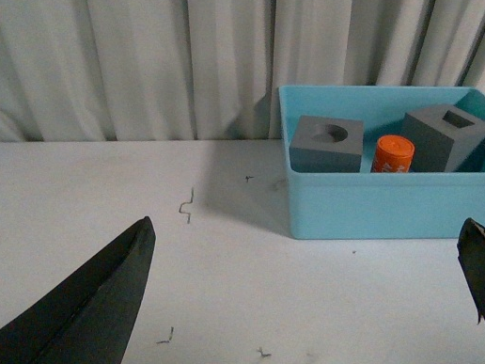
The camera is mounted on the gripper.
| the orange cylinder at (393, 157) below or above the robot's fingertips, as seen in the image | Above |
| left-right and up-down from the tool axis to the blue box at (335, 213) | Right by 7 cm, down by 21 cm |
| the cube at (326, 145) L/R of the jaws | Right |
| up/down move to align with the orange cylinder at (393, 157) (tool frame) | Down by 17 cm |
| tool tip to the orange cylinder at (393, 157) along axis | 31 cm |
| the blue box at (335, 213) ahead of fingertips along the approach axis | 24 cm |
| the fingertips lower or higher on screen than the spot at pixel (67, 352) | Higher |
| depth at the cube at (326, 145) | 46 cm |
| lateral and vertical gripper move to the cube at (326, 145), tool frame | Right by 7 cm, down by 16 cm |
